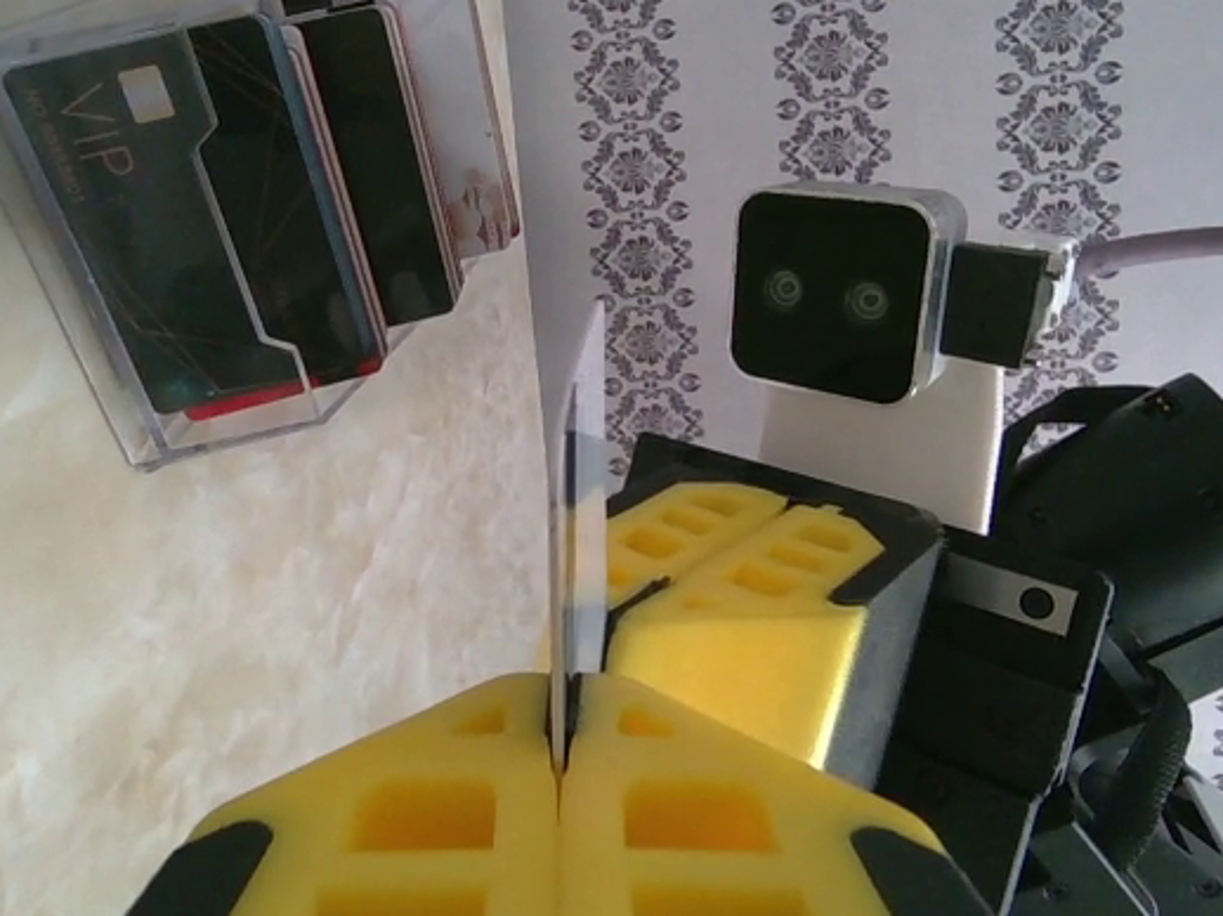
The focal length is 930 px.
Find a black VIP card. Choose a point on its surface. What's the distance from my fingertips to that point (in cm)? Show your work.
Where the fingertips would meet: at (561, 724), depth: about 9.4 cm
Black VIP card: at (350, 53), depth: about 23.1 cm
Forward = object depth - fingertip depth = 23.1 - 9.4 = 13.7 cm
Right of the fingertips: about -5.1 cm
Down from the fingertips: about -11.7 cm
Total distance = sqrt(forward^2 + right^2 + down^2) = sqrt(13.7^2 + (-5.1)^2 + (-11.7)^2) = 18.7 cm
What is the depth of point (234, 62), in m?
0.198
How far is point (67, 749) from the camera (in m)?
0.209
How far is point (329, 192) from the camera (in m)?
0.217
